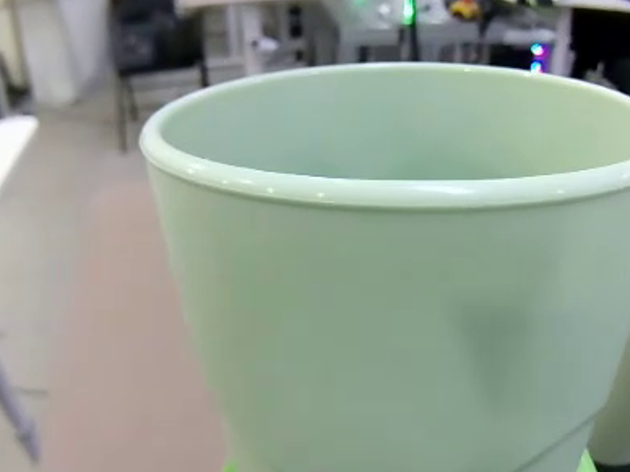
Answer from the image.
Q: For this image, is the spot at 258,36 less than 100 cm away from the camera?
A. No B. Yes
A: A. No
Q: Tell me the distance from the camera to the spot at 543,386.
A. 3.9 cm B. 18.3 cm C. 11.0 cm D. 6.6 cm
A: D. 6.6 cm
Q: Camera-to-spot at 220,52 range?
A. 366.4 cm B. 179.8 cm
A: A. 366.4 cm
